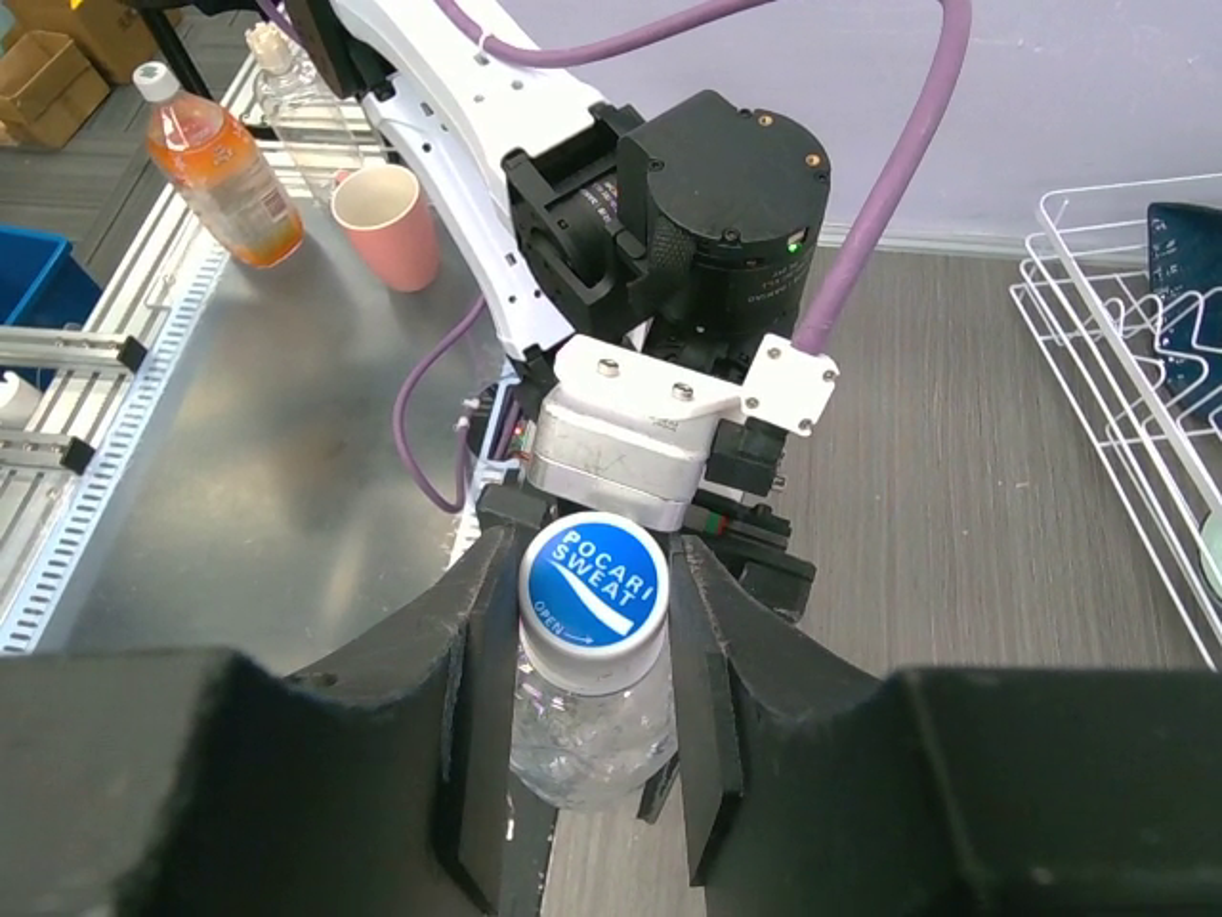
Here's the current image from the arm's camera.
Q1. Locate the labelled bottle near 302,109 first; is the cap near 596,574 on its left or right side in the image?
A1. Right.

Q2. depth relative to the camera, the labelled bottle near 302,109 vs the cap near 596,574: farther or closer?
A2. Farther.

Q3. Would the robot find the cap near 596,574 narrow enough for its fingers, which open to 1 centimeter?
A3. No.

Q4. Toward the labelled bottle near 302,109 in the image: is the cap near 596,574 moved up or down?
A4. Up.

